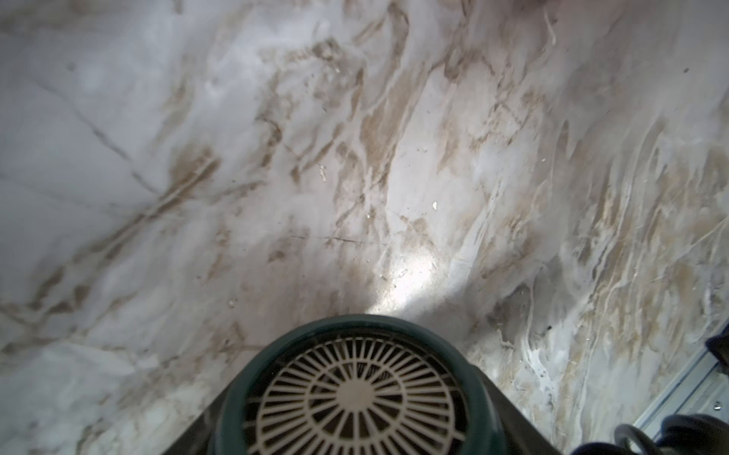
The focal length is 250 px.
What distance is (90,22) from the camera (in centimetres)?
8.3

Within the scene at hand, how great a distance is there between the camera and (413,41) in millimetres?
118

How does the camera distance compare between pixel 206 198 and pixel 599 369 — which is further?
pixel 599 369

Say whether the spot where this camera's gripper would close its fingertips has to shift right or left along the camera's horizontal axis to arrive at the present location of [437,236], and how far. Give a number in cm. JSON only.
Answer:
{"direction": "right", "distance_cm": 4.1}

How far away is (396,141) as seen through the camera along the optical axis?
0.399ft

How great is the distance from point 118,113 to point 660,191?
327 mm

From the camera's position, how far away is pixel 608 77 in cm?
16.0

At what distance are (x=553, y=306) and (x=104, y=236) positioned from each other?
24.1 centimetres

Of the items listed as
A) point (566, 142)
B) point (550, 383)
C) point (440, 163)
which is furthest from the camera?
point (550, 383)

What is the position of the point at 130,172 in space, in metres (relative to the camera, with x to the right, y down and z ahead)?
(-0.082, -0.022, 0.091)

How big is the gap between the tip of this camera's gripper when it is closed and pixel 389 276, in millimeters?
49

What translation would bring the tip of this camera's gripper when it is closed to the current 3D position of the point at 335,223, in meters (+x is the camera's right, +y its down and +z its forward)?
(-0.012, -0.056, 0.022)

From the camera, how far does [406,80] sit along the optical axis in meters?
0.119

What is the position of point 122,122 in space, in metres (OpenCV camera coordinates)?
(-0.083, -0.037, 0.089)

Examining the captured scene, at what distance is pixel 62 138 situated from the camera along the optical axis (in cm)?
8.4

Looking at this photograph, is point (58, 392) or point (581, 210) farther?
point (581, 210)

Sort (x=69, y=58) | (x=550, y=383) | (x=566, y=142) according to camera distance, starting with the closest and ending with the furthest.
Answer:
(x=69, y=58) → (x=566, y=142) → (x=550, y=383)

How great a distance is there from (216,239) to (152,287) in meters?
0.029

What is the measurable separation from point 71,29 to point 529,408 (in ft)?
0.959

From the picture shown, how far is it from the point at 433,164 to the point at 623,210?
161 mm

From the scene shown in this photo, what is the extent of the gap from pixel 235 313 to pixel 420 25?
147 mm

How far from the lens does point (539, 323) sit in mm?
171

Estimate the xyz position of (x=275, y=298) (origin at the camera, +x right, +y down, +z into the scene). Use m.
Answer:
(-0.038, 0.026, 0.114)

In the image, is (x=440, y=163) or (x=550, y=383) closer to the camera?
(x=440, y=163)

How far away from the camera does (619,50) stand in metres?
0.159

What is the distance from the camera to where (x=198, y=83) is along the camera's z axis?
9.4cm

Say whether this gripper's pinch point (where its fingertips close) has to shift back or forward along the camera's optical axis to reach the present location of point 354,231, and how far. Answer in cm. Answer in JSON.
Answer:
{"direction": "forward", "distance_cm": 2.6}
